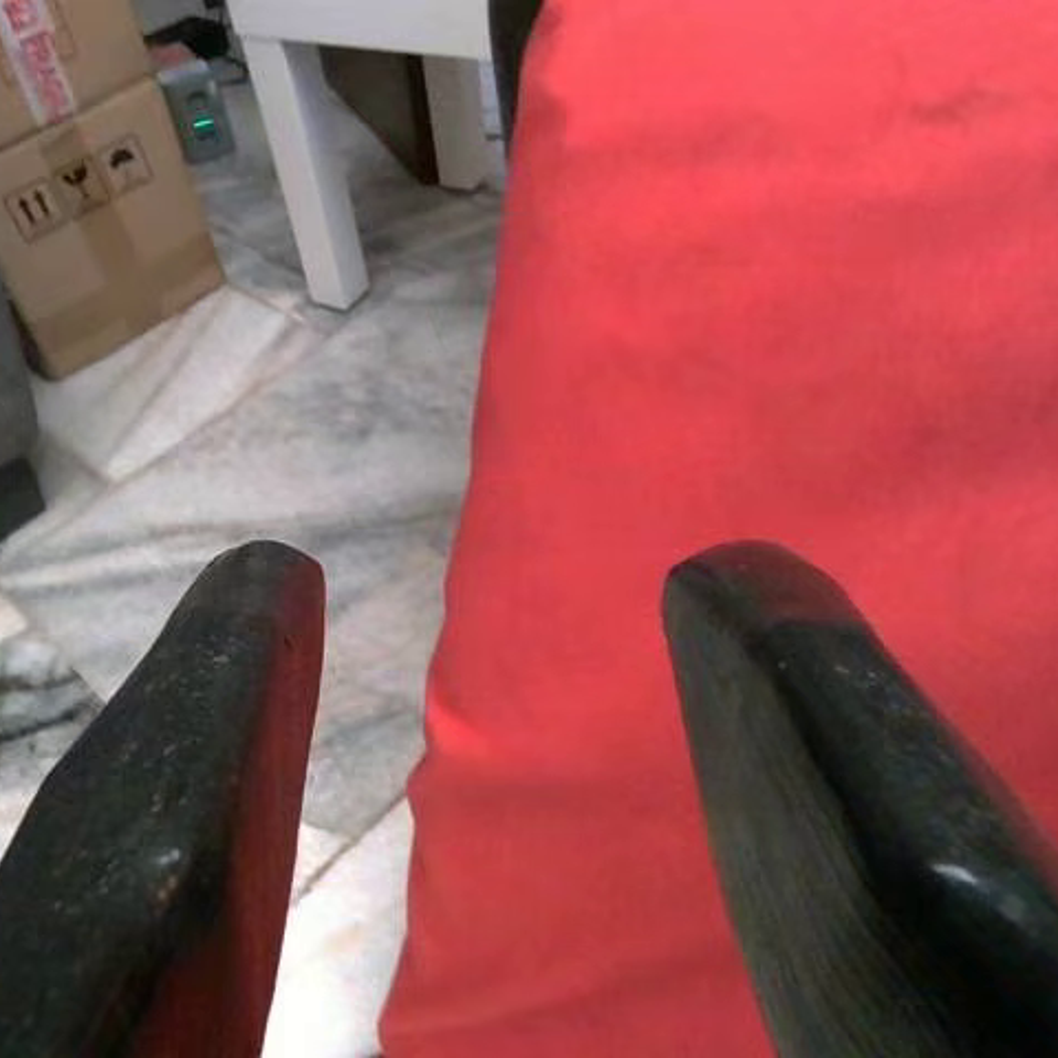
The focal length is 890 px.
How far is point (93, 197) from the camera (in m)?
0.872
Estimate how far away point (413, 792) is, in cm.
35.5
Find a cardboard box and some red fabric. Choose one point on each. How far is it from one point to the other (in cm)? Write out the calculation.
Cardboard box: at (89, 208), depth ≈ 87.3 cm
Red fabric: at (814, 296), depth ≈ 22.0 cm
Gap across the image ≈ 50.0 cm
Depth gap = 87.3 - 22.0 = 65.3 cm
Straight-line distance = √(gap across the image² + depth gap²) = √(50.0² + 65.3²) = 82.2 cm
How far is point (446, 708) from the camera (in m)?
0.328
